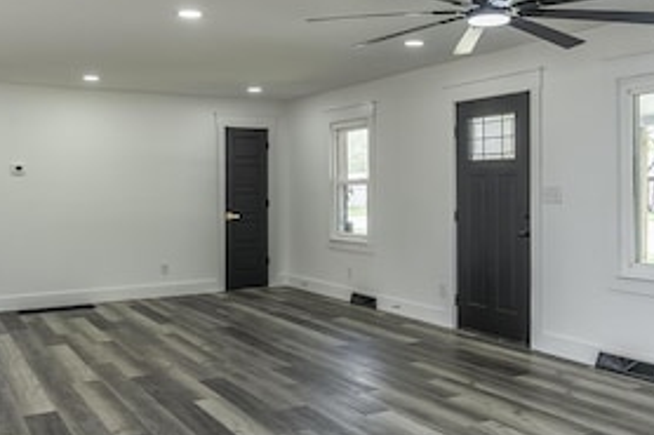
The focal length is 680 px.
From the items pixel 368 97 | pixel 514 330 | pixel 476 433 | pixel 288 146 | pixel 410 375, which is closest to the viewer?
pixel 476 433

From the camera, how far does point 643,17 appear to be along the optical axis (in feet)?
10.7

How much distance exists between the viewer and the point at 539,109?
549 cm

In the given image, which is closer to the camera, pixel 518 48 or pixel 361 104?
pixel 518 48

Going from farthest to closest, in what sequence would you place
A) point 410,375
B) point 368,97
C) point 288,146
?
point 288,146
point 368,97
point 410,375

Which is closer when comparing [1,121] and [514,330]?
[514,330]

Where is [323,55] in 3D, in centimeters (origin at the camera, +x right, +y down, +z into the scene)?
(-2, -143, 596)

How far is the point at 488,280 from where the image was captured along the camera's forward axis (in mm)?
6037

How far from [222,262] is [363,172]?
2285 millimetres

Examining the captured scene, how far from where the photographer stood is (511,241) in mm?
5788

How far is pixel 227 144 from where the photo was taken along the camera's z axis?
8875 millimetres

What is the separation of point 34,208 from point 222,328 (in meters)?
2.84

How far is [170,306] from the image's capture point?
25.6 ft

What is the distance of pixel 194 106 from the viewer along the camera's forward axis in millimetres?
8652

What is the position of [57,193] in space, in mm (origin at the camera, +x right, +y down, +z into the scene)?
(-3070, -274, 7909)

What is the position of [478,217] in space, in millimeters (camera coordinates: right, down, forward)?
(1382, -3, 6131)

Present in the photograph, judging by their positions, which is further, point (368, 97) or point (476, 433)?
point (368, 97)

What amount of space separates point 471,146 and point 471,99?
43cm

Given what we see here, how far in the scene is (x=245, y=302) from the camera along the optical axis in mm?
8042

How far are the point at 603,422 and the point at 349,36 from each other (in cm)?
318

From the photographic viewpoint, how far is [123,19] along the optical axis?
15.4ft

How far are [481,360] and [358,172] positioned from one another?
10.9 ft

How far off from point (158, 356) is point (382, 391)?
1.99 m
